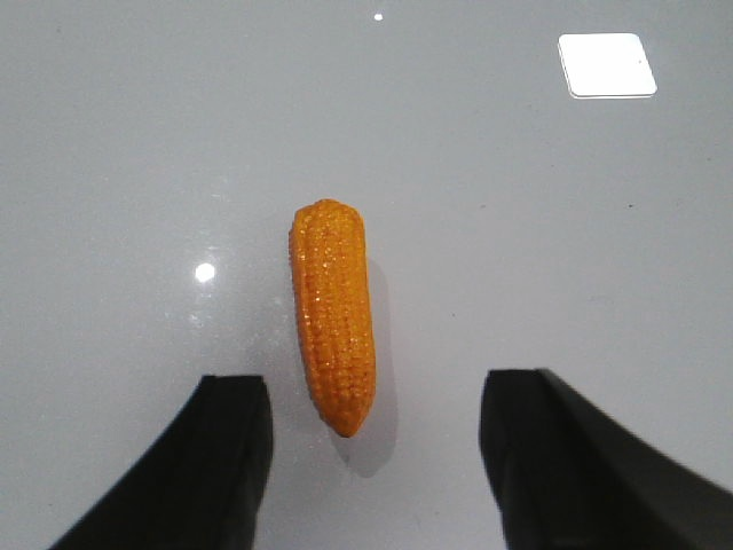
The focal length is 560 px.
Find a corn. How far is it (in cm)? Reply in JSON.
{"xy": [326, 235], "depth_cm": 31.9}
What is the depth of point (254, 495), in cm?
9.7
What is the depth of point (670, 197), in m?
0.387
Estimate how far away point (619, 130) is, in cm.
41.6
